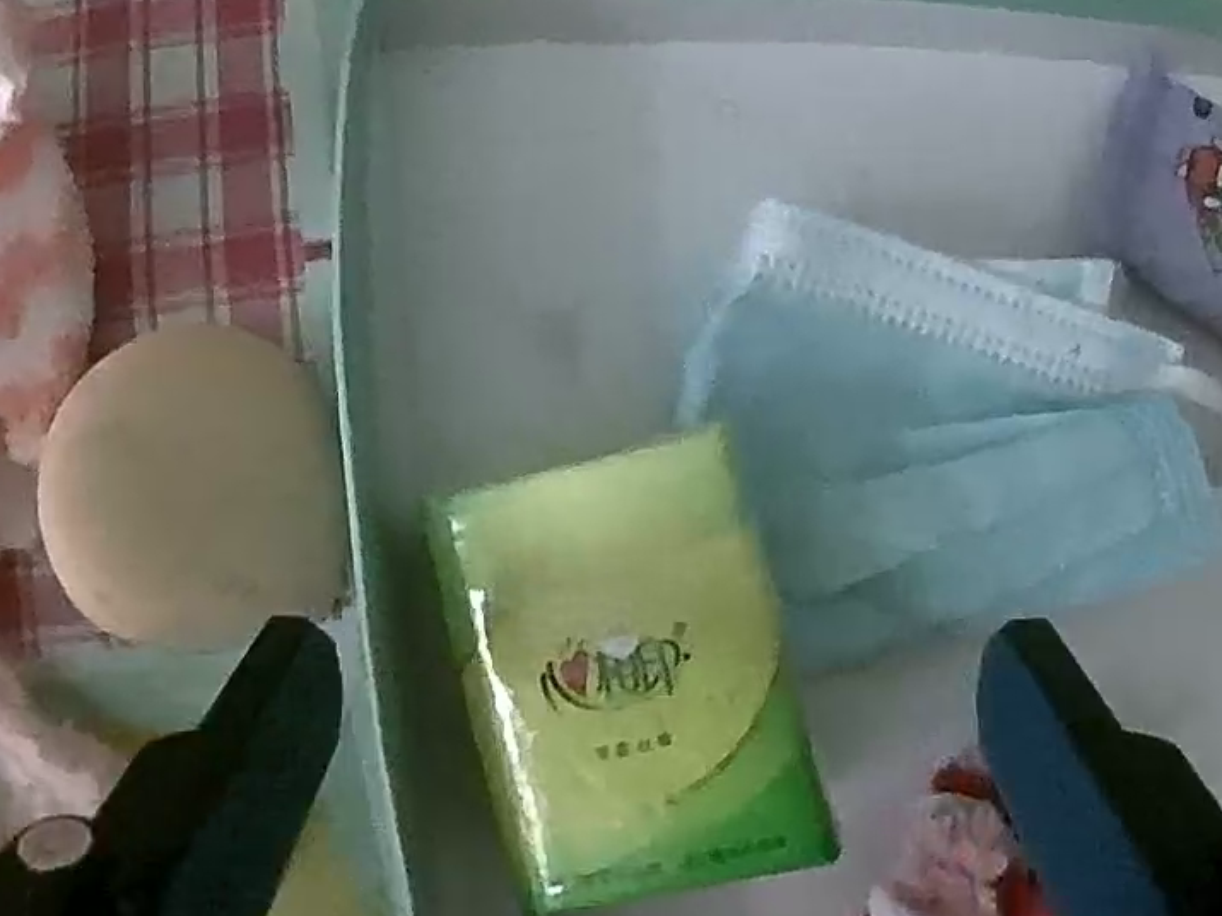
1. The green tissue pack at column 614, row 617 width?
43 millimeters
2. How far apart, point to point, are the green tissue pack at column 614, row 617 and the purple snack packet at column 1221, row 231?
144 millimeters
